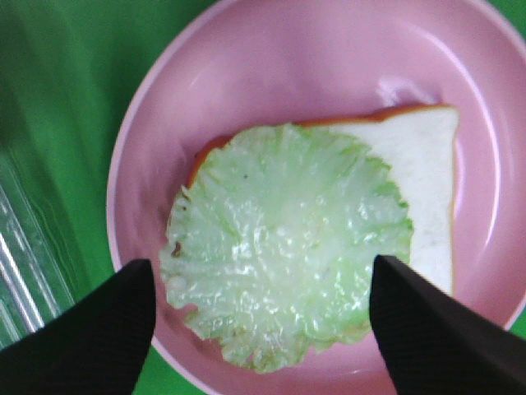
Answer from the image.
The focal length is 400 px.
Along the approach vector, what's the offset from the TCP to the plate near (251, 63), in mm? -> 89 millimetres
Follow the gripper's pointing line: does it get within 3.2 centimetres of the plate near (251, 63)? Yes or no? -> no
